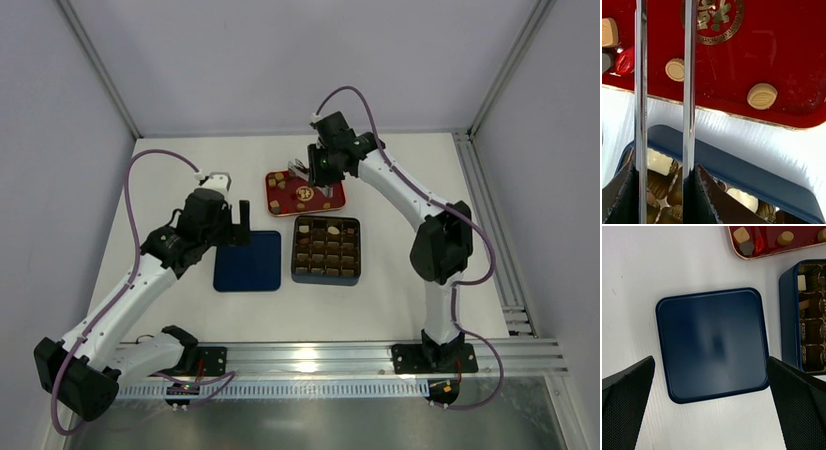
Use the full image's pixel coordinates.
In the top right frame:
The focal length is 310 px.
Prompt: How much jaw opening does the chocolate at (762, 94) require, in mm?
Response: The chocolate at (762, 94): about 22 mm.

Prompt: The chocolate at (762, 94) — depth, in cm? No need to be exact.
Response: About 26 cm.

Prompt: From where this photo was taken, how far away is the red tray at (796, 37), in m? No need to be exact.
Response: Close to 0.26 m.

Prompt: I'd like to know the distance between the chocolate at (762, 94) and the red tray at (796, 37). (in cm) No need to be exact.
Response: Just about 5 cm.

